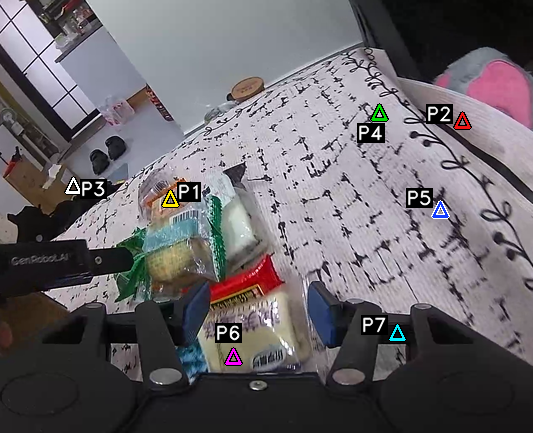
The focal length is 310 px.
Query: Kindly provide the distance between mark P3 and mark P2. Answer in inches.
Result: 86.0 inches.
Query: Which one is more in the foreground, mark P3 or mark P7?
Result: Mark P7.
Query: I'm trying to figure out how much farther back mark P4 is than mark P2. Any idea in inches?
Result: 1.2 inches.
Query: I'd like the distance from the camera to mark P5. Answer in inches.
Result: 5.9 inches.
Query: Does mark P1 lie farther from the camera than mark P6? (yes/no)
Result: Yes.
